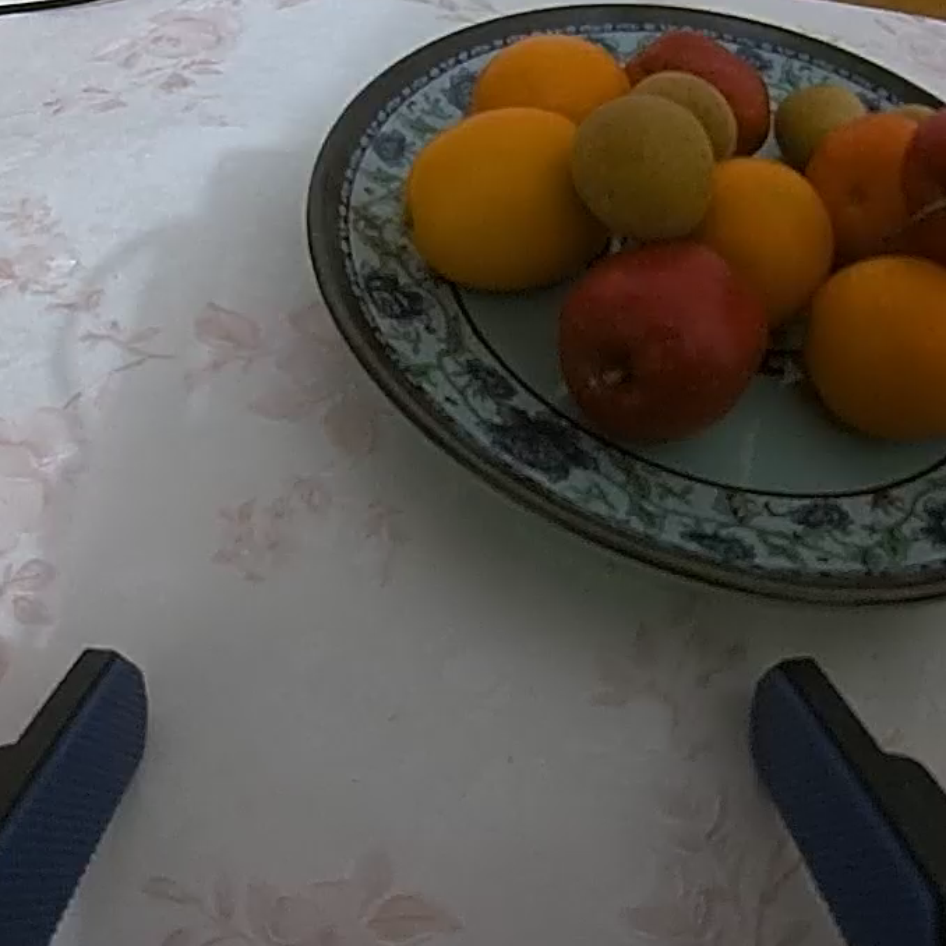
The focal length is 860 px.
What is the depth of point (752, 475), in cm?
13.5
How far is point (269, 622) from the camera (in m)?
0.124
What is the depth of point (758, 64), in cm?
20.6
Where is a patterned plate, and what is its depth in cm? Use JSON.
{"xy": [786, 508], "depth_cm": 12.9}
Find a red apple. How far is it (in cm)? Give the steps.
Position in the image: (662, 338)
Edge pixels: (651, 246), (675, 439)
Apparent size = sqrt((675 - 651)^2 + (439 - 246)^2) = 194 px
Actual size: about 2.9 cm
Distance from the camera = focal length * actual size / apparent size = 860 * 2.9 / 194 = 12.9 cm
